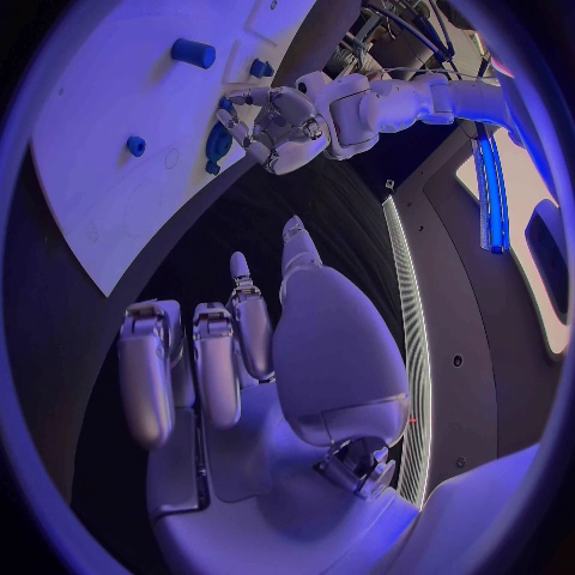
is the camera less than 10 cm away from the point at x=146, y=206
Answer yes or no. no
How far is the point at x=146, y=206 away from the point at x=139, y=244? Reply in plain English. Somewhere around 5.1 cm.
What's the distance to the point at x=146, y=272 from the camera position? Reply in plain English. It's about 23.0 cm away.
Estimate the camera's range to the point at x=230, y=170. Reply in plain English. It's 37.6 cm away.
